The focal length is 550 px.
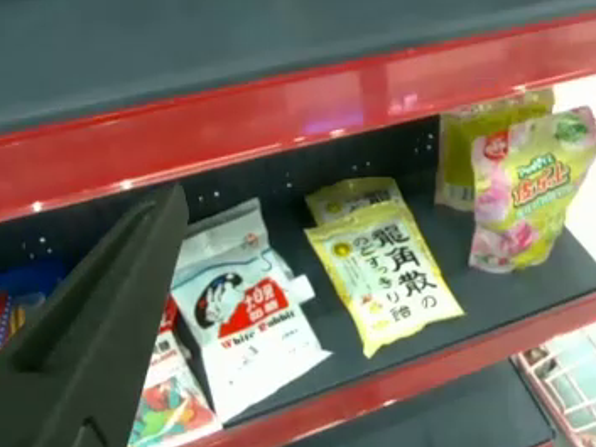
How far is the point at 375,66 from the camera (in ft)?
0.985

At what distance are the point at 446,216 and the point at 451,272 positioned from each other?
94mm

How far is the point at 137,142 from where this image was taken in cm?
28.6

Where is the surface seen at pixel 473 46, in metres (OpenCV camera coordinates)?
(0.101, -0.102, 0.310)

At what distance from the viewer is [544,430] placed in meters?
0.921

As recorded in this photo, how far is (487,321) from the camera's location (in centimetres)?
64.3

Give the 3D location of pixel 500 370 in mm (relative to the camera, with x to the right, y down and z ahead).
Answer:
(379, 276, 995)

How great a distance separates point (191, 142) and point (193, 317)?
0.369m

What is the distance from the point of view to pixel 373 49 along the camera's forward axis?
30.0 cm

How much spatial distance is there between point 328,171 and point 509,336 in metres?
0.324

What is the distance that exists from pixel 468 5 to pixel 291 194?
47.9cm

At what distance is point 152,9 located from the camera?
0.351m

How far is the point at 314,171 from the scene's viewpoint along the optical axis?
762 millimetres

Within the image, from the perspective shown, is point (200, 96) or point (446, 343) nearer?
point (200, 96)

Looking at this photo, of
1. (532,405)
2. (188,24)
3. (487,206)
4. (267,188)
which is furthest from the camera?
(532,405)

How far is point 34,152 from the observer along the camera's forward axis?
278 mm

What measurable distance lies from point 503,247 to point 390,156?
21.7 cm

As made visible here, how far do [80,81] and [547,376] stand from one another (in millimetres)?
947

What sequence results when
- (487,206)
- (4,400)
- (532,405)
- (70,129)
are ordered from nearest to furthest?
(4,400) < (70,129) < (487,206) < (532,405)

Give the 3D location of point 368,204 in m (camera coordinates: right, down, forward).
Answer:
(0.098, -0.024, 0.749)

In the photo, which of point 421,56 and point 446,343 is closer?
point 421,56

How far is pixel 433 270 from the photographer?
0.672m

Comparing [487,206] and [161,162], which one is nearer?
[161,162]
